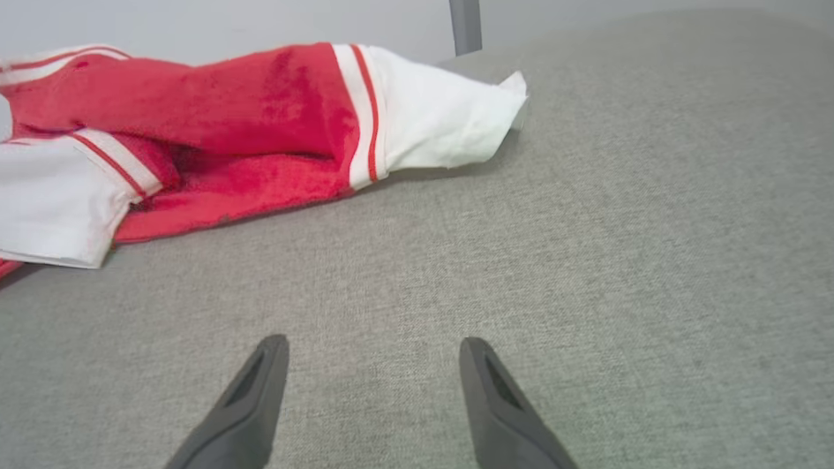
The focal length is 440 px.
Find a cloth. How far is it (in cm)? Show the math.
Position in the image: (289, 124)
Edges: (255, 53), (257, 213)
Size in the image = sqrt((257 - 255)^2 + (213 - 53)^2) = 160 px
Real size ≈ 8.0 cm
Distance = focal length * real size / size in the image = 440 * 8.0 / 160 = 22.0 cm
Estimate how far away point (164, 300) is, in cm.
21.2
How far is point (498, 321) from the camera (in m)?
0.164
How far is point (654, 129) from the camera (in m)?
0.217
